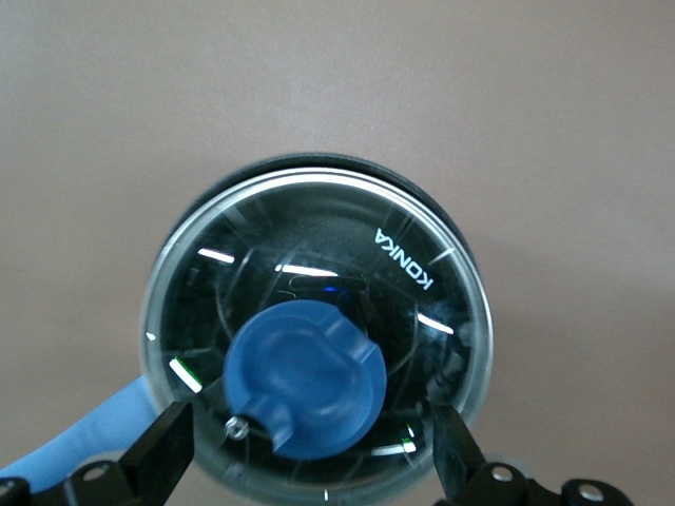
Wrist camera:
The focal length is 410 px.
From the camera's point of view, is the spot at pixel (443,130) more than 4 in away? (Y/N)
Y
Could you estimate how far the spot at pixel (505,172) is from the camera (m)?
0.277 m
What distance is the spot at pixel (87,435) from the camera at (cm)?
20.8 cm
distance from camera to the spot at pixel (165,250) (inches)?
7.4 in
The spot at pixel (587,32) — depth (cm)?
26.5 cm
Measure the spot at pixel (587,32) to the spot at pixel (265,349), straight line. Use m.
0.284 m
